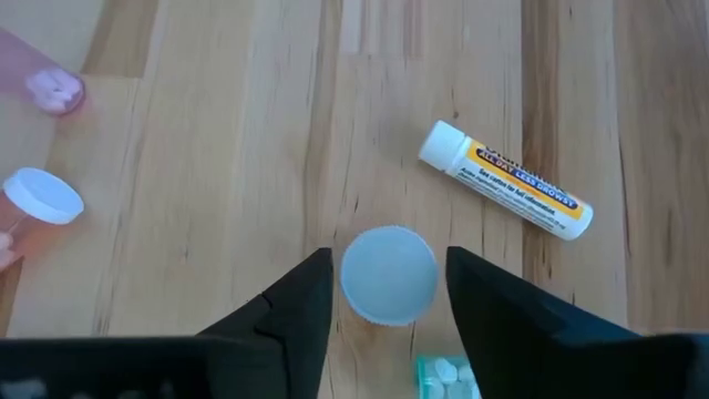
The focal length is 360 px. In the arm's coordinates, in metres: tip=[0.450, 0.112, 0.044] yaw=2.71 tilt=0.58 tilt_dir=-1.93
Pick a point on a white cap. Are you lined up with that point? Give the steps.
White cap: pixel (40, 194)
Where the gripper would land: (396, 260)
Offset right in the picture ≈ -0.139 m
Offset up in the picture ≈ 0.027 m
Picture right, in the arm's axes = (cos(yaw), sin(yaw)) = (cos(2.71), sin(2.71)) = (-0.908, 0.418)
Picture up, in the arm's axes = (-sin(yaw), cos(yaw)) = (-0.418, -0.908)
Move = offset right × picture right + offset up × picture up = -0.139 × (-0.908, 0.418) + 0.027 × (-0.418, -0.908) = (0.115, -0.083) m
New position = tip + move = (0.450, 0.112) + (0.115, -0.083) = (0.565, 0.029) m
Length of the move = √(0.115² + (-0.083)²) = 0.142 m
Lined up (within 0.02 m)? 0.142 ≥ 0.02, so no
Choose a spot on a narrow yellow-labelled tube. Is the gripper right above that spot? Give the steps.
Narrow yellow-labelled tube: pixel (459, 155)
Where the gripper would land: (396, 260)
Offset right in the picture ≈ 0.026 m
Offset up in the picture ≈ 0.043 m
Picture right, in the arm's axes = (cos(yaw), sin(yaw)) = (cos(2.71), sin(2.71)) = (-0.908, 0.418)
Picture up, in the arm's axes = (-sin(yaw), cos(yaw)) = (-0.418, -0.908)
Move = offset right × picture right + offset up × picture up = 0.026 × (-0.908, 0.418) + 0.043 × (-0.418, -0.908) = (-0.042, -0.028) m
New position = tip + move = (0.450, 0.112) + (-0.042, -0.028) = (0.408, 0.084) m
Length of the move = √((-0.042)² + (-0.028)²) = 0.050 m
Lined up (within 0.02 m)? 0.050 ≥ 0.02, so no
